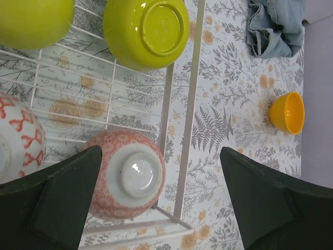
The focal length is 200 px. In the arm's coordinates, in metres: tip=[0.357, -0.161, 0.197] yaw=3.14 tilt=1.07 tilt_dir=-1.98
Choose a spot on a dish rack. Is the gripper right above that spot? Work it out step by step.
Dish rack: at (193, 83)
Where the gripper would land: (113, 147)
Gap right in the picture: about 0.098 m
Gap up in the picture: about 0.080 m
Picture right, in the arm's axes = (cos(yaw), sin(yaw)) = (cos(3.14), sin(3.14)) = (-1.000, 0.002)
Picture up, in the arm's axes = (-sin(yaw), cos(yaw)) = (-0.002, -1.000)
Move = gap right * picture right + gap up * picture up = 0.098 * (-1.000, 0.002) + 0.080 * (-0.002, -1.000) = (-0.098, -0.080) m
Goal = tip + move = (0.357, -0.161) + (-0.098, -0.080) = (0.259, -0.241) m
Distance to move = sqrt((-0.098)^2 + (-0.080)^2) = 0.127 m
Lined up (within 0.02 m)? 0.127 >= 0.02, so no
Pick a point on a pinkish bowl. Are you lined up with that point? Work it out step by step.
Pinkish bowl: at (130, 180)
Where the gripper would land: (113, 147)
Gap right in the picture: about 0.011 m
Gap up in the picture: about -0.033 m
Picture right, in the arm's axes = (cos(yaw), sin(yaw)) = (cos(3.14), sin(3.14)) = (-1.000, 0.002)
Picture up, in the arm's axes = (-sin(yaw), cos(yaw)) = (-0.002, -1.000)
Move = gap right * picture right + gap up * picture up = 0.011 * (-1.000, 0.002) + (-0.033) * (-0.002, -1.000) = (-0.011, 0.033) m
Goal = tip + move = (0.357, -0.161) + (-0.011, 0.033) = (0.346, -0.128) m
Distance to move = sqrt((-0.011)^2 + 0.033^2) = 0.035 m
Lined up (within 0.02 m)? 0.035 >= 0.02, so no
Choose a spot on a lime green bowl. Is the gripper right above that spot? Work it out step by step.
Lime green bowl: at (146, 31)
Where the gripper would land: (113, 147)
Gap right in the picture: about 0.026 m
Gap up in the picture: about 0.128 m
Picture right, in the arm's axes = (cos(yaw), sin(yaw)) = (cos(3.14), sin(3.14)) = (-1.000, 0.002)
Picture up, in the arm's axes = (-sin(yaw), cos(yaw)) = (-0.002, -1.000)
Move = gap right * picture right + gap up * picture up = 0.026 * (-1.000, 0.002) + 0.128 * (-0.002, -1.000) = (-0.026, -0.128) m
Goal = tip + move = (0.357, -0.161) + (-0.026, -0.128) = (0.331, -0.289) m
Distance to move = sqrt((-0.026)^2 + (-0.128)^2) = 0.131 m
Lined up (within 0.02 m)? 0.131 >= 0.02, so no
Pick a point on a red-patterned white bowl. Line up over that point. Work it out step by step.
Red-patterned white bowl: at (18, 138)
Where the gripper would land: (113, 147)
Gap right in the picture: about -0.085 m
Gap up in the picture: about 0.010 m
Picture right, in the arm's axes = (cos(yaw), sin(yaw)) = (cos(3.14), sin(3.14)) = (-1.000, 0.002)
Picture up, in the arm's axes = (-sin(yaw), cos(yaw)) = (-0.002, -1.000)
Move = gap right * picture right + gap up * picture up = -0.085 * (-1.000, 0.002) + 0.010 * (-0.002, -1.000) = (0.085, -0.010) m
Goal = tip + move = (0.357, -0.161) + (0.085, -0.010) = (0.442, -0.171) m
Distance to move = sqrt(0.085^2 + (-0.010)^2) = 0.086 m
Already lined up (within 0.02 m)? 0.086 >= 0.02, so no
